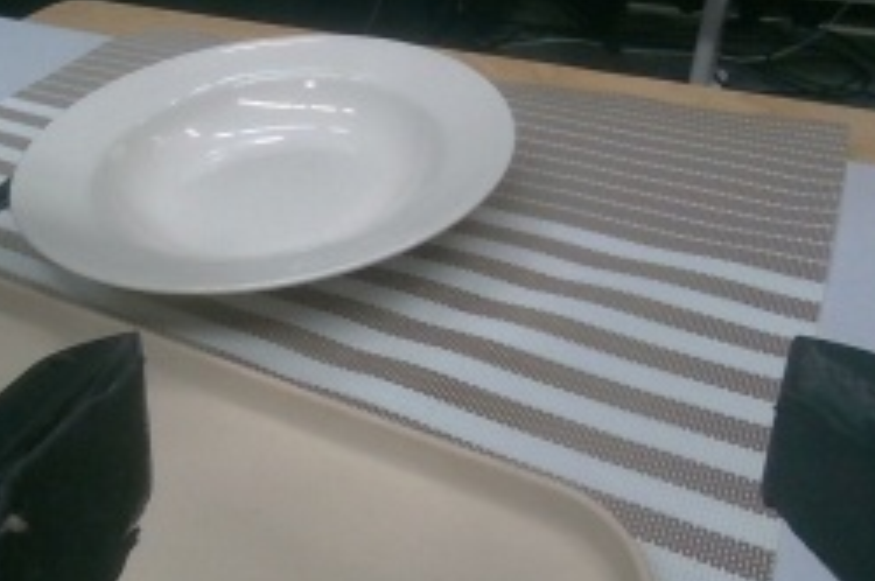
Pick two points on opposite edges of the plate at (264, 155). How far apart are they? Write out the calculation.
True span ≈ 20.8 cm
Edge pixels: (10, 200), (516, 128)
Span in pixels = √((516 - 10)² + (200 - 128)²) = 511 px
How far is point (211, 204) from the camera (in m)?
0.343
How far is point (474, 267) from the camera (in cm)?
30.6
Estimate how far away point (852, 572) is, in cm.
7.7
